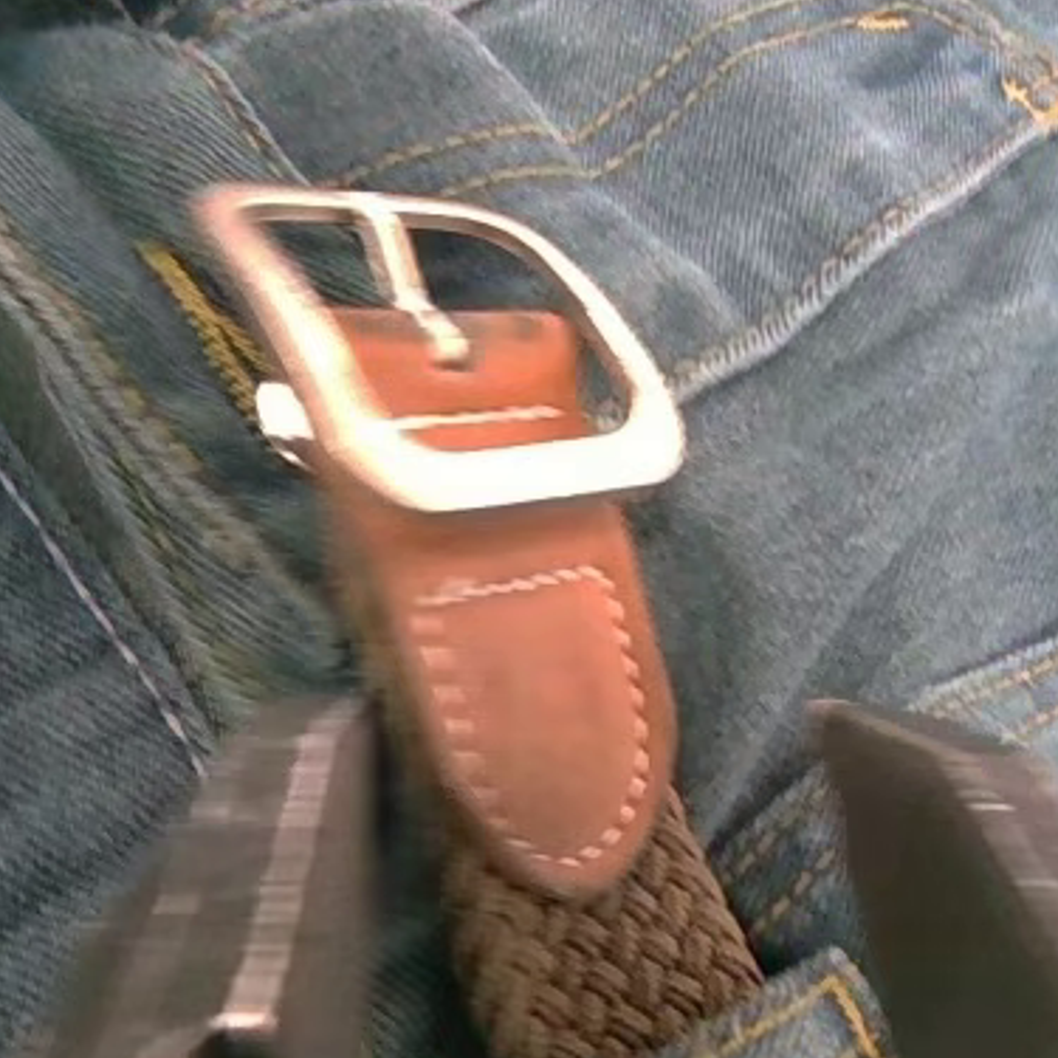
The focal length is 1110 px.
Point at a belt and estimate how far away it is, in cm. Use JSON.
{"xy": [489, 582], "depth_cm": 10.1}
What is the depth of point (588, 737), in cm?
10.1
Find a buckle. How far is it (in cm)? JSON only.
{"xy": [627, 458], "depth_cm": 10.8}
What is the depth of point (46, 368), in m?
0.104
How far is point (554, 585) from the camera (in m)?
0.104
